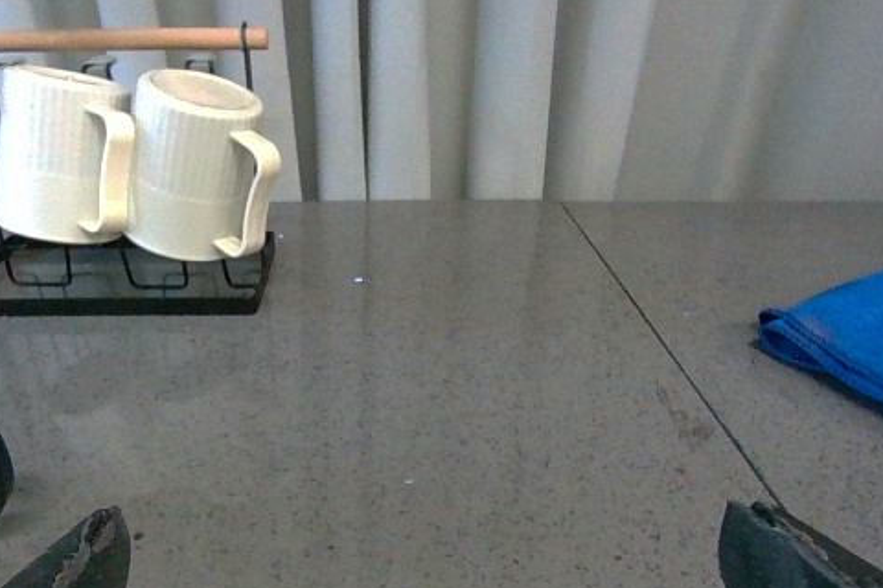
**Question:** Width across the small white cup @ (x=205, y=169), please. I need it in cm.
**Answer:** ~8.7 cm

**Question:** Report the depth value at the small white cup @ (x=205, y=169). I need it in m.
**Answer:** ~0.435 m

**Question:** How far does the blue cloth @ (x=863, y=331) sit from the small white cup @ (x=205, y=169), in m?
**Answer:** ~0.403 m

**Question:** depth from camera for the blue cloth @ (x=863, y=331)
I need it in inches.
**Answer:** ~17.0 in

